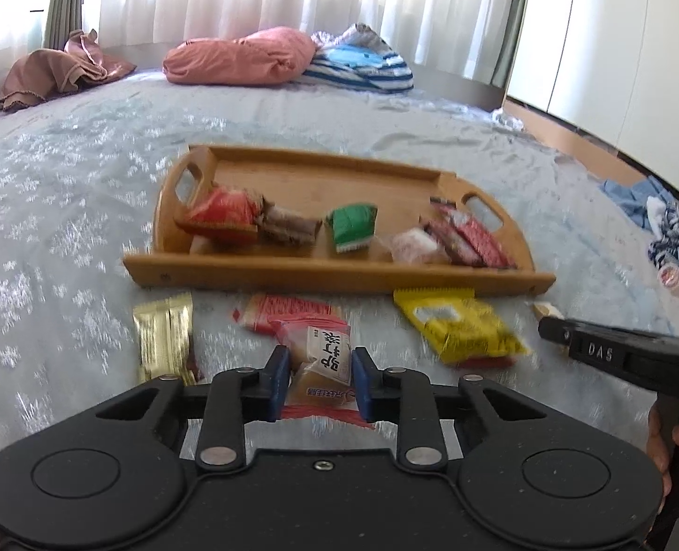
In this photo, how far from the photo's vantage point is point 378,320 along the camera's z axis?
0.819 ft

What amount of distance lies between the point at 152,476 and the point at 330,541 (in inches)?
1.30

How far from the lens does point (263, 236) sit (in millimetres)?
291

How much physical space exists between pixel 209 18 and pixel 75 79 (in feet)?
2.517

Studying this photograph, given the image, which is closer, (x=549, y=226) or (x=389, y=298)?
(x=389, y=298)

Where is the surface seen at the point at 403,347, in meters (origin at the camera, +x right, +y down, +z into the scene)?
(0.044, 0.049, 0.232)

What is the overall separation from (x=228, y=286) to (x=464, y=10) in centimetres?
194.3

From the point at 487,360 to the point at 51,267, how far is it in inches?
13.55

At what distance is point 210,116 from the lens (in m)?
0.596

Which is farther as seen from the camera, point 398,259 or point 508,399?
point 398,259

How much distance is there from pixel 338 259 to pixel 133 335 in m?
0.171

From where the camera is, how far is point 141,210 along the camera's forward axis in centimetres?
29.9

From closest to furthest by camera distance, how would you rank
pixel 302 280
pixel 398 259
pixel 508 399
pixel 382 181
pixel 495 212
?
1. pixel 508 399
2. pixel 302 280
3. pixel 398 259
4. pixel 495 212
5. pixel 382 181

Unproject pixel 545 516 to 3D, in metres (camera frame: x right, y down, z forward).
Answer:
(0.034, 0.039, 0.040)

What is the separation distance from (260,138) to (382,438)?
0.475 m

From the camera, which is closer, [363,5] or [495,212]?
[495,212]

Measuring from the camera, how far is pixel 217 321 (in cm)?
21.8

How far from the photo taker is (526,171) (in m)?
0.728

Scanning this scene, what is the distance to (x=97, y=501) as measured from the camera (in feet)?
0.127

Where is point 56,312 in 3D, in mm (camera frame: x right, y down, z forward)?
(-195, 27, 183)

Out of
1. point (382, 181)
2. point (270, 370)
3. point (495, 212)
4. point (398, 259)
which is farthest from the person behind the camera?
point (382, 181)

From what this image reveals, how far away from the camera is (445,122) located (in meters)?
1.011

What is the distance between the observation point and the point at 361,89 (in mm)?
1233
